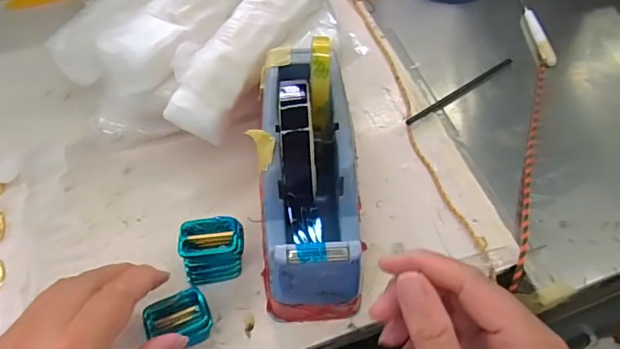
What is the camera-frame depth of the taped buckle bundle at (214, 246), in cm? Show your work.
Edge pixels: (211, 217), (211, 283)
Actual size across the view ≈ 5.2 cm
Apparent size = 283 - 217 = 66 px
Focal length ≈ 490 px
Depth = focal length * actual size / apparent size = 490 * 5.2 / 66 = 38.6 cm
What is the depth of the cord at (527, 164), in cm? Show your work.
Edge pixels: (541, 63), (516, 291)
Actual size across the view ≈ 21.3 cm
Apparent size = sqrt((541 - 516)^2 + (291 - 63)^2) = 229 px
Depth = focal length * actual size / apparent size = 490 * 21.3 / 229 = 45.6 cm
